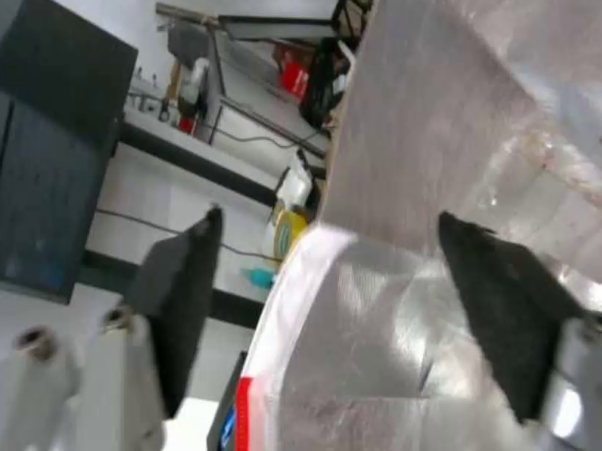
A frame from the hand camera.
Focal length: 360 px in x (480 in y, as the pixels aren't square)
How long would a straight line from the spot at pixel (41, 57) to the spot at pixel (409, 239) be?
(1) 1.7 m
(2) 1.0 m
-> (2)
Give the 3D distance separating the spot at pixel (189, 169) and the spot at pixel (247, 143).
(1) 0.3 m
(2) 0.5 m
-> (2)
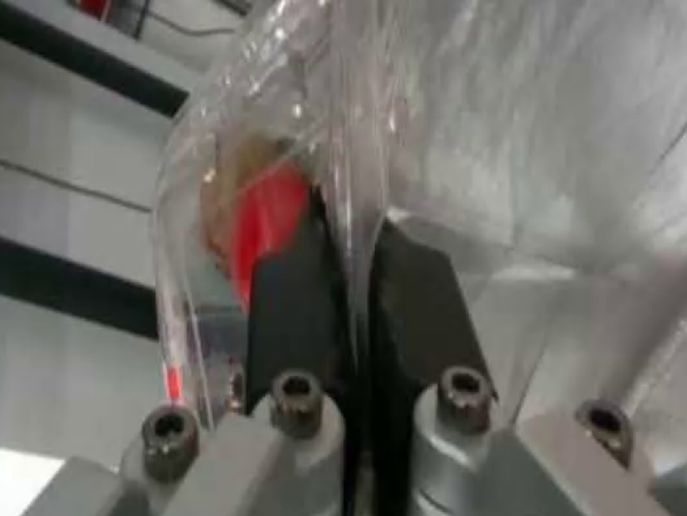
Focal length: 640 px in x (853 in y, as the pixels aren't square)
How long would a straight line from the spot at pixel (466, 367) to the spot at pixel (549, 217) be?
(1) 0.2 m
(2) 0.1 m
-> (1)
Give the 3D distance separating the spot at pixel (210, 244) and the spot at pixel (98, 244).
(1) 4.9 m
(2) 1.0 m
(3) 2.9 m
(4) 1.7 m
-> (2)
